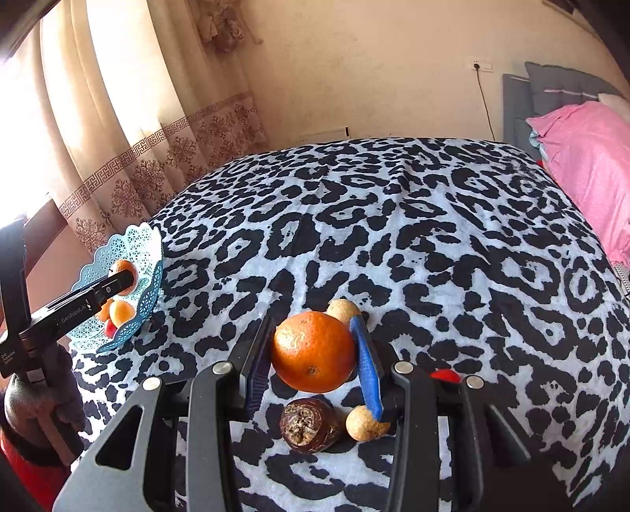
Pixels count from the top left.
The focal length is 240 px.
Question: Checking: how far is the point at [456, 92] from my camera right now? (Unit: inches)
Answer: It's 40.8 inches away.

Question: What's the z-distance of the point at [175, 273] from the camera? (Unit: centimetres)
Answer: That's 29.7 centimetres.

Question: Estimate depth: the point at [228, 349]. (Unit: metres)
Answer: 0.204 metres or so.

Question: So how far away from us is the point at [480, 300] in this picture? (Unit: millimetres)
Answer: Approximately 172 millimetres.

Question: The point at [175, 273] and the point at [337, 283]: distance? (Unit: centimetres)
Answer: 22.4 centimetres

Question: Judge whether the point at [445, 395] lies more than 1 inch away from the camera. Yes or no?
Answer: Yes

